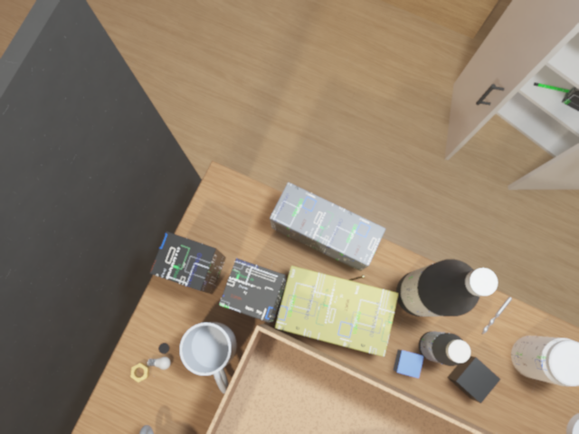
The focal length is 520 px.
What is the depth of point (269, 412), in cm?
83.8
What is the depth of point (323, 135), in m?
1.816
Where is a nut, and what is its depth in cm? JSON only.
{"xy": [135, 374], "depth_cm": 84.4}
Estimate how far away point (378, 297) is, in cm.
81.2
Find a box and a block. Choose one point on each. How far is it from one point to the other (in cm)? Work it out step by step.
Box: pixel (326, 227), depth ≈ 80.0 cm
Block: pixel (474, 379), depth ≈ 80.3 cm
Difference across the image ≈ 32.7 cm
Depth difference = 80.3 − 80.0 = 0.3 cm
Distance = √(difference across the image² + depth difference²) = √(32.7² + 0.3²) = 32.7 cm
